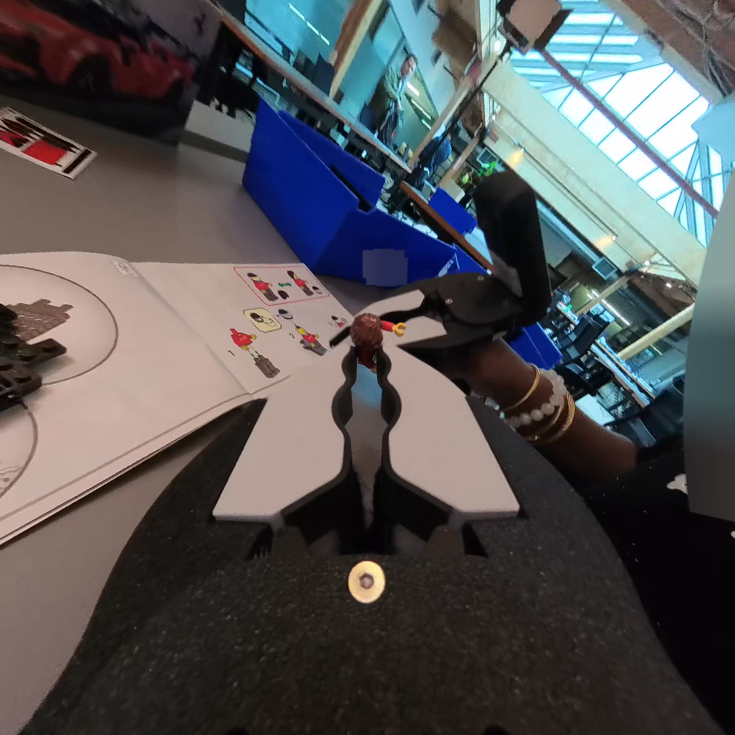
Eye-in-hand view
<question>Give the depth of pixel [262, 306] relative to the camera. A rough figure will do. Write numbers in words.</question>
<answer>Twenty-six centimetres.</answer>
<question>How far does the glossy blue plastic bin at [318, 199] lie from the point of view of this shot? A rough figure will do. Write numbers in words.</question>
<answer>Thirty-four centimetres.</answer>
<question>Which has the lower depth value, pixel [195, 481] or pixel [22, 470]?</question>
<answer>Pixel [195, 481].</answer>
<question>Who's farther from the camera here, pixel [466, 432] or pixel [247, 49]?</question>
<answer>Pixel [247, 49].</answer>
